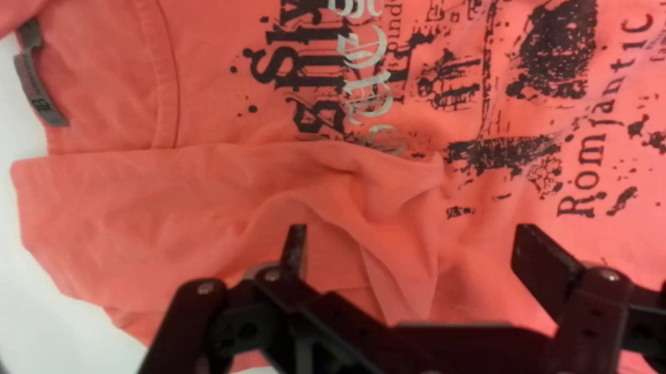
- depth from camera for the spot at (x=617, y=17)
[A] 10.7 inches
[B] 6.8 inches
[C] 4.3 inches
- [B] 6.8 inches
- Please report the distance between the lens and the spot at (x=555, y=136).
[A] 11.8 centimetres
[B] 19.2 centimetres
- [B] 19.2 centimetres
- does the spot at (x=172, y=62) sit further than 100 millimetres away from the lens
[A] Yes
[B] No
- [A] Yes
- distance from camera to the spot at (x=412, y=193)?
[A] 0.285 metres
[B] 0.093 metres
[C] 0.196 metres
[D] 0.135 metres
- [C] 0.196 metres
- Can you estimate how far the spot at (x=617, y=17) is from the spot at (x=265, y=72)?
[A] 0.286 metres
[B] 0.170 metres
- [B] 0.170 metres
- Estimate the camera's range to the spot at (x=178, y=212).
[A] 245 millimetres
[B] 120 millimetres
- [A] 245 millimetres
